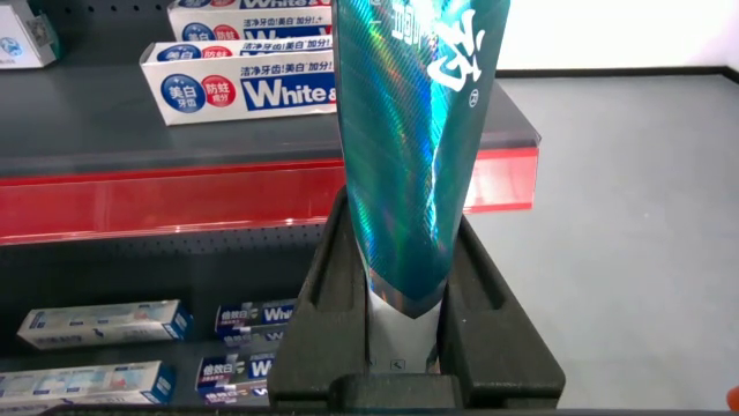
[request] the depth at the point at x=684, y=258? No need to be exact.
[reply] About 44 inches
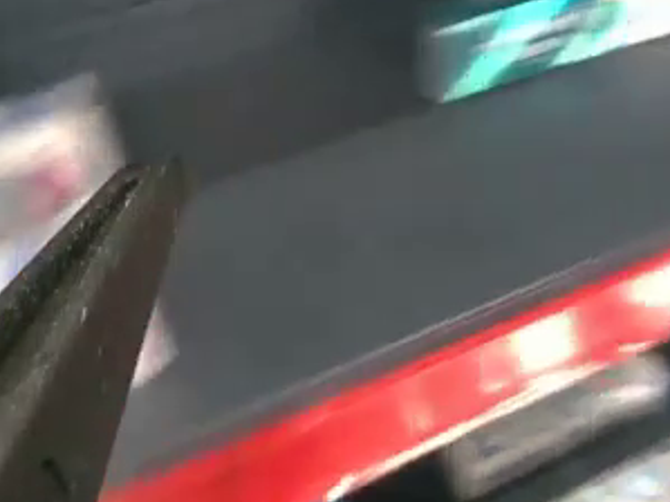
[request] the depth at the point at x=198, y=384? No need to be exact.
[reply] About 12 inches
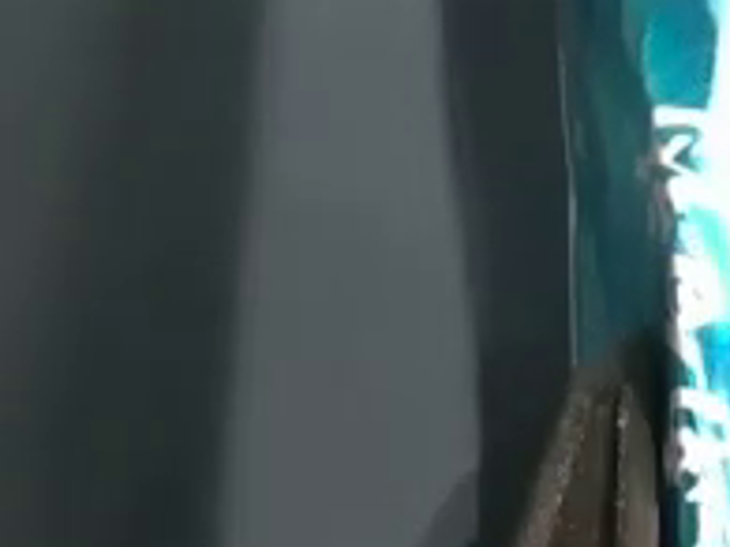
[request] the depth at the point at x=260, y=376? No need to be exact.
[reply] About 7 inches
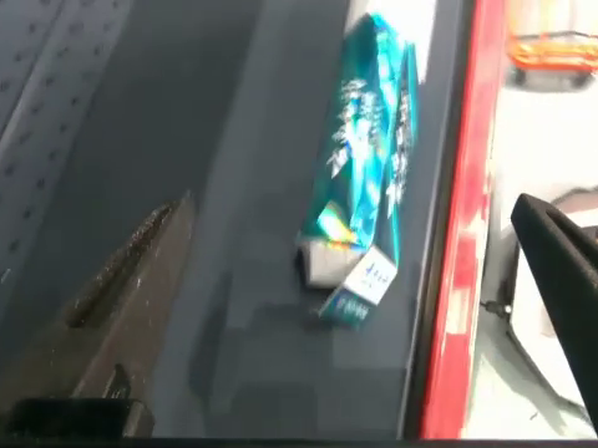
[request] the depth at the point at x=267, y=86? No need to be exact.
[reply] About 12 inches
